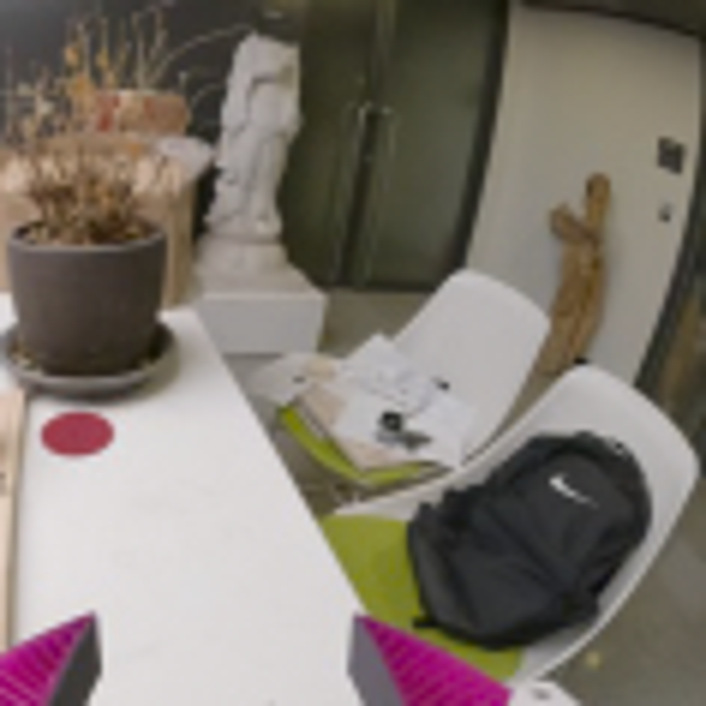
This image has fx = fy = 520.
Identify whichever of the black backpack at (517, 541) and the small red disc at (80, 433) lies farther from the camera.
black backpack

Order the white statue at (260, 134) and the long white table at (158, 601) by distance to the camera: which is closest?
long white table

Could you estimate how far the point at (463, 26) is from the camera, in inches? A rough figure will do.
129

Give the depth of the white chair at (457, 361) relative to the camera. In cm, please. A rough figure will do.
142

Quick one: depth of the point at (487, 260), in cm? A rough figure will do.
417

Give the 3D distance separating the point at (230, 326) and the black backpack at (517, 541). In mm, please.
1778

